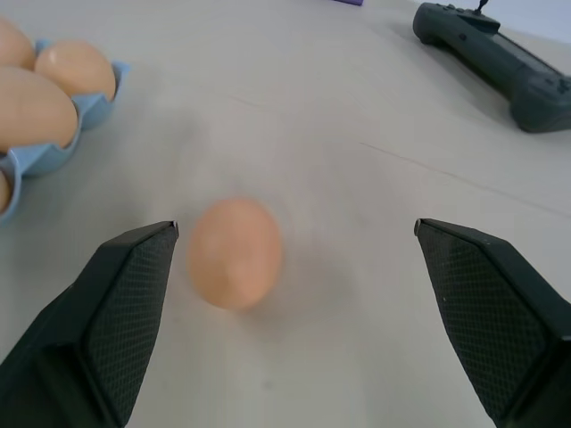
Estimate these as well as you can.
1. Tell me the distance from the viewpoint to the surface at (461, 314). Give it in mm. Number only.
79
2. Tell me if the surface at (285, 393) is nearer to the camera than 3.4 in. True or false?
false
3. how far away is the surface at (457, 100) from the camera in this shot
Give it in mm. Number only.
343
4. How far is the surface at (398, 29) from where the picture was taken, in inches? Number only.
18.3
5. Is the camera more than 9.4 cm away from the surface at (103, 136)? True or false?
true
